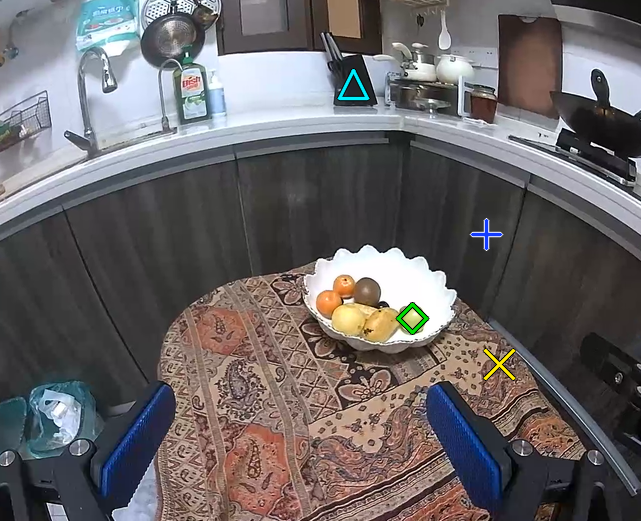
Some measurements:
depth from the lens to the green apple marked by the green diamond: 506 millimeters
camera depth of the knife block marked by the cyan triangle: 1066 millimeters
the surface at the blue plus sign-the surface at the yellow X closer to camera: the surface at the yellow X
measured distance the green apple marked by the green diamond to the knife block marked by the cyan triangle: 976 millimeters
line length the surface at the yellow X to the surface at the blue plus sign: 277 millimeters
